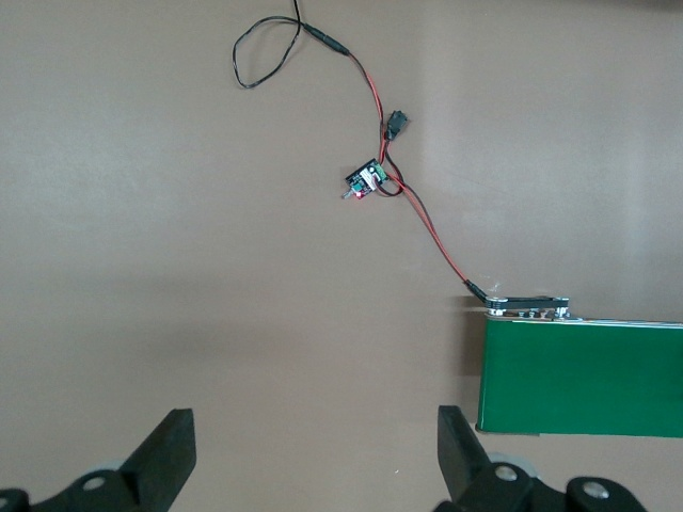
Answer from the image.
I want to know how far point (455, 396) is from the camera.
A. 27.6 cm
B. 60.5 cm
B
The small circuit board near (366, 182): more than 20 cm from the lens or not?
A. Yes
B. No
A
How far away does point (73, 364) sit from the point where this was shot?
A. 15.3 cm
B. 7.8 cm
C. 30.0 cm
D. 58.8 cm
D
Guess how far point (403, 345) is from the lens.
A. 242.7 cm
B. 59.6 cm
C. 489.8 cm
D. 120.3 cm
B
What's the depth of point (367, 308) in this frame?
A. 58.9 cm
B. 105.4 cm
A
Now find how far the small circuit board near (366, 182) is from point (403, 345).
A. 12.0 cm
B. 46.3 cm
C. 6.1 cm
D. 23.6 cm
D
